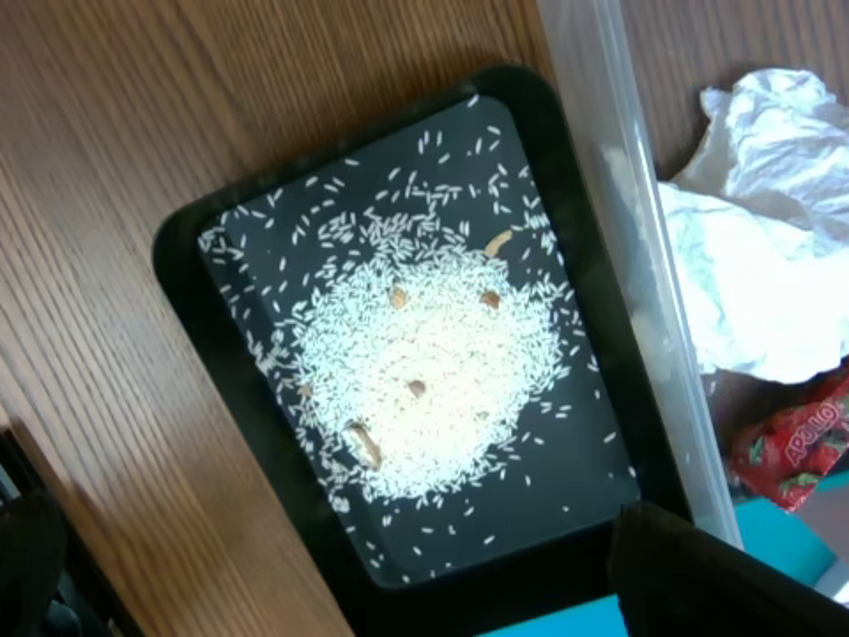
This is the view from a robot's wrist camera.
the red snack wrapper near (787, 450) left-right relation to gripper	right
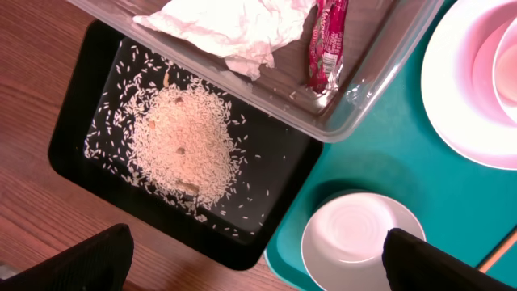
the teal tray near (393, 161) left-right relation to gripper	right
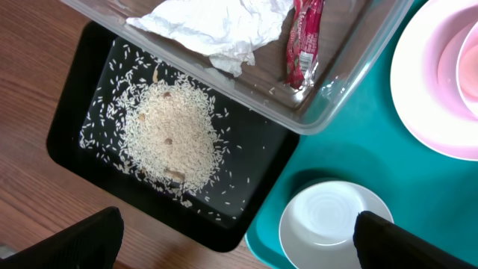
the red snack wrapper near (302, 44) left-right relation to gripper	right
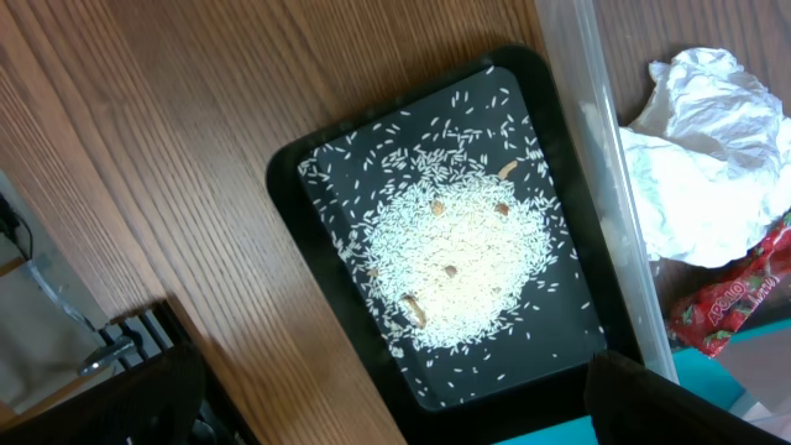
the red snack wrapper near (710, 314) left-right relation to gripper	right
